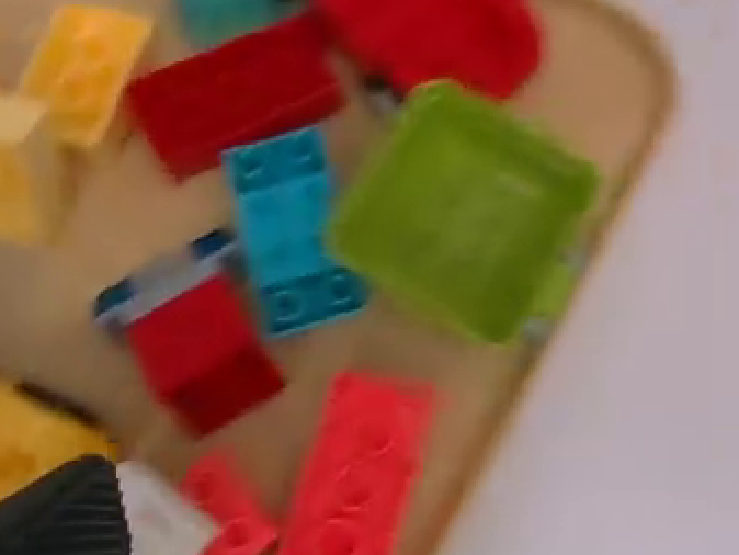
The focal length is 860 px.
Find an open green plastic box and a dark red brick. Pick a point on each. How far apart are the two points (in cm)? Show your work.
Open green plastic box: at (463, 213), depth ≈ 27.6 cm
Dark red brick: at (231, 93), depth ≈ 28.7 cm
Difference across the image ≈ 8.8 cm
Depth difference = 28.7 − 27.6 = 1.1 cm
Straight-line distance = √(difference across the image² + depth difference²) = √(8.8² + 1.1²) = 8.9 cm
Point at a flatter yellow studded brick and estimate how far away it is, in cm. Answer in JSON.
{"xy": [86, 69], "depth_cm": 29.2}
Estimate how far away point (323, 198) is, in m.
0.282
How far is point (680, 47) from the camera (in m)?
0.334
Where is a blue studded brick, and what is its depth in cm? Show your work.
Location: (288, 229)
Opposite edges: (267, 140), (317, 324)
Apparent size = √((317 − 267)² + (324 − 140)²) = 191 px
Actual size ≈ 6.3 cm
Depth = focal length × actual size / apparent size = 860 × 6.3 / 191 = 28.4 cm
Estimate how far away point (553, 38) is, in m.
0.326
